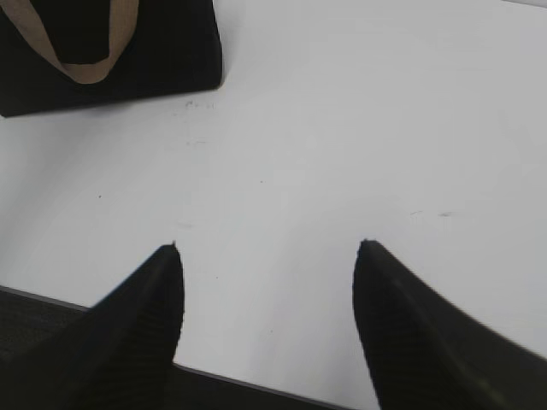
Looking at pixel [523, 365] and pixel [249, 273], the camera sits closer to pixel [523, 365].
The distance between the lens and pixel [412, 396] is 81 mm.
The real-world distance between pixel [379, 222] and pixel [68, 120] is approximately 341 mm.
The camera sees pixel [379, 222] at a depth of 389 mm.
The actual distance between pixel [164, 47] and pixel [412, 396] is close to 419 mm.
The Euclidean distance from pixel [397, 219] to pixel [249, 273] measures 145 mm.
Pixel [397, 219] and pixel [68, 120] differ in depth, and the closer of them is pixel [397, 219].
